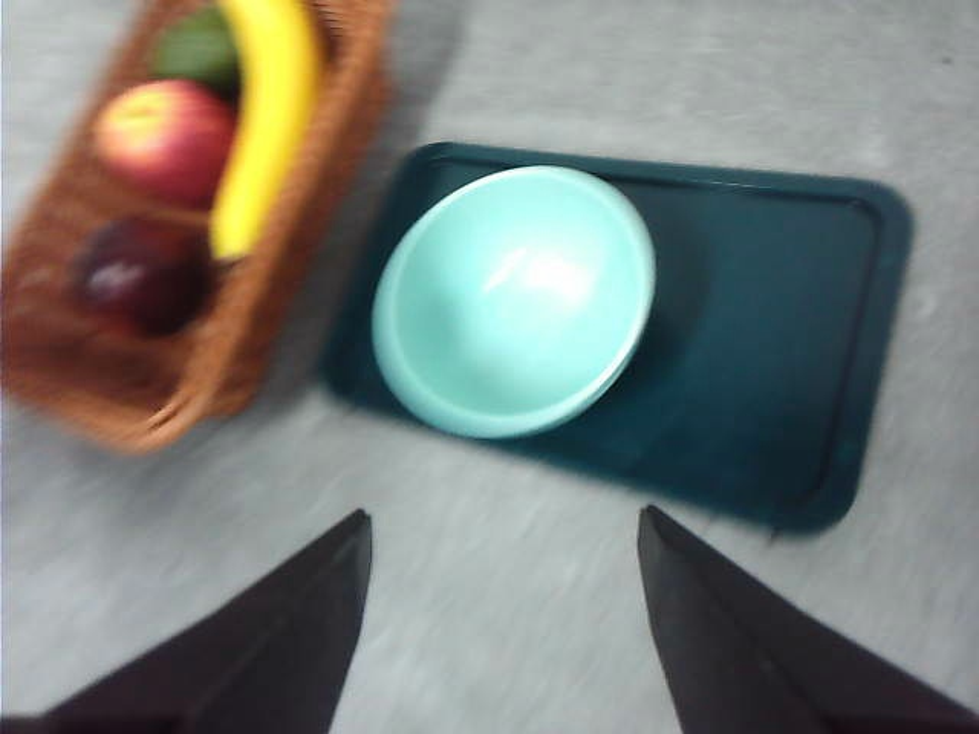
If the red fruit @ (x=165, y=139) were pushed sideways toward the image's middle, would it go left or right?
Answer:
right
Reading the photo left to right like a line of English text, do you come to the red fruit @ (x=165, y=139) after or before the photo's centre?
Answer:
before
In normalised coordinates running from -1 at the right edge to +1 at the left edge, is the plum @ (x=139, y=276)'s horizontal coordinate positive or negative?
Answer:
positive
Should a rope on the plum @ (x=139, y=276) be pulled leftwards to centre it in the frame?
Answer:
no
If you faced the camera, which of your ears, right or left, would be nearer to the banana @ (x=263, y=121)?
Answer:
right
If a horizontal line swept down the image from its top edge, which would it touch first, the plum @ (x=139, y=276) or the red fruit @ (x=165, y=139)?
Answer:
the red fruit
